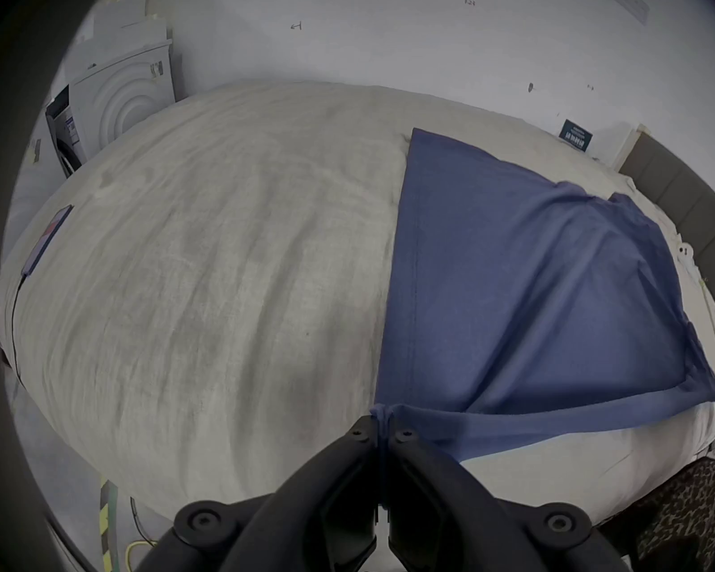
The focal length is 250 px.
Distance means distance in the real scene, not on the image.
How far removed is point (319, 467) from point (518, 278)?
0.713ft

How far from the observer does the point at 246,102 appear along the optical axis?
518 mm

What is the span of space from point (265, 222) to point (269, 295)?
0.083 meters

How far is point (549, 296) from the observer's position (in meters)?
0.187

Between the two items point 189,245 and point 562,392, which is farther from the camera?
point 189,245

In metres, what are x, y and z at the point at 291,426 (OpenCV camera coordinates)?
(-0.039, 0.078, 0.126)

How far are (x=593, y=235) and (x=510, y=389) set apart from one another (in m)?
0.310

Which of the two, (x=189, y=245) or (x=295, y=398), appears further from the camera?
(x=189, y=245)

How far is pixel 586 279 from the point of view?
20.6 cm

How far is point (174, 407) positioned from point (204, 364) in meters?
0.037

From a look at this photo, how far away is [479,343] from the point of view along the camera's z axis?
0.534 ft

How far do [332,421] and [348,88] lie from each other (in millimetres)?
884

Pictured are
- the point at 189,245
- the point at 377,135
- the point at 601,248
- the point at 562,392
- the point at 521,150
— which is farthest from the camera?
the point at 521,150

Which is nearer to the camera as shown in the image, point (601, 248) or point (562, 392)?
point (562, 392)

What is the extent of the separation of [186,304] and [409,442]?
0.179m

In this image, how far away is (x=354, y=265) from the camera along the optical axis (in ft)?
0.648

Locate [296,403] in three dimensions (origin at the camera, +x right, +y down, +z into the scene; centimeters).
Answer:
(-3.7, 6.8, 13.4)

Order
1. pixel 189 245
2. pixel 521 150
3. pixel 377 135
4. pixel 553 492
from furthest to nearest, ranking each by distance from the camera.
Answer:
pixel 521 150
pixel 377 135
pixel 189 245
pixel 553 492

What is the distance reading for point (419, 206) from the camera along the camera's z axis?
249mm

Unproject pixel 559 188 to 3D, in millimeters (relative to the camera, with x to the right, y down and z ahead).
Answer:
(340, -179, 323)

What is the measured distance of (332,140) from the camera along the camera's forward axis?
1.108ft

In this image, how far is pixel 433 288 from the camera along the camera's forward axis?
189 millimetres

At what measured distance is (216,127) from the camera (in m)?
0.392
